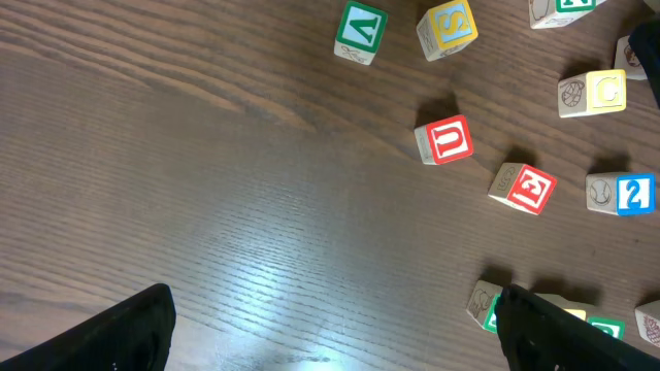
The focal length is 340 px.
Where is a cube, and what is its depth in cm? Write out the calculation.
Pixel: (363, 20)
Endpoints: (339, 26), (380, 40)
Size in the image = √((380 - 339)² + (40 - 26)²) = 43 px
Physical size ≈ 3.0 cm
Distance = focal length × physical size / size in the image = 340 × 3.0 / 43 = 23.7 cm
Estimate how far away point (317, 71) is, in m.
0.264
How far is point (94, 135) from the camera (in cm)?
26.2
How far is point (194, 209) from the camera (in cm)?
26.9
